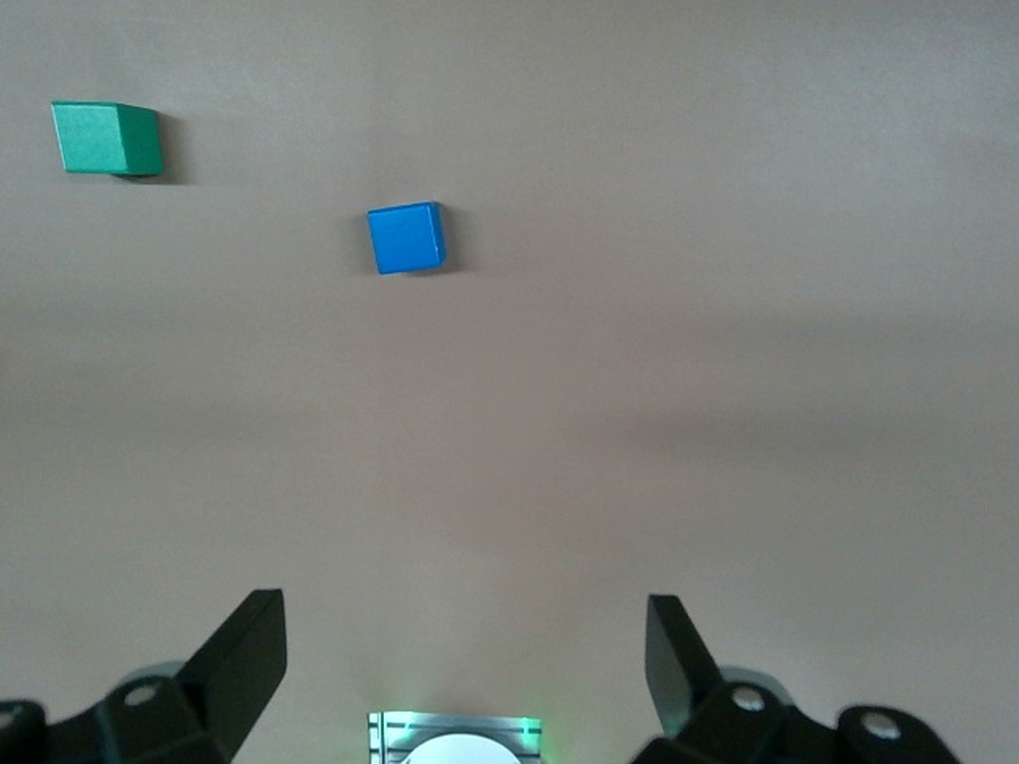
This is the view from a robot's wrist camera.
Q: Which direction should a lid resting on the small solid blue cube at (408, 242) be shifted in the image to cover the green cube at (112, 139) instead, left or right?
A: Left.
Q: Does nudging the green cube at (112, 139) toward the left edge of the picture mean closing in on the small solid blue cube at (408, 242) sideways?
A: No.
